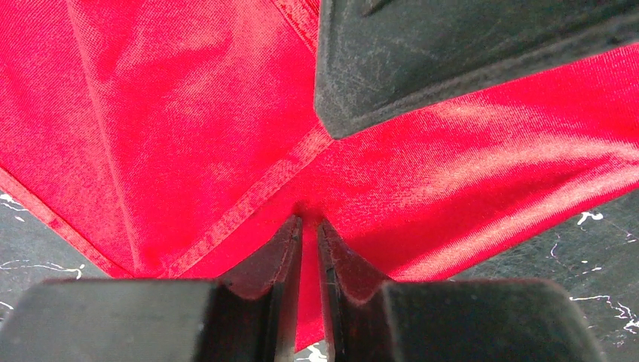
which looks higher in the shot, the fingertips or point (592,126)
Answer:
point (592,126)
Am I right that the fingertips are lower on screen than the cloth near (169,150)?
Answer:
yes
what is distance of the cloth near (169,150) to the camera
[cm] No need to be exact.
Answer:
approx. 14 cm
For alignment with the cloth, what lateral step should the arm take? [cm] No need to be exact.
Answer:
6 cm left
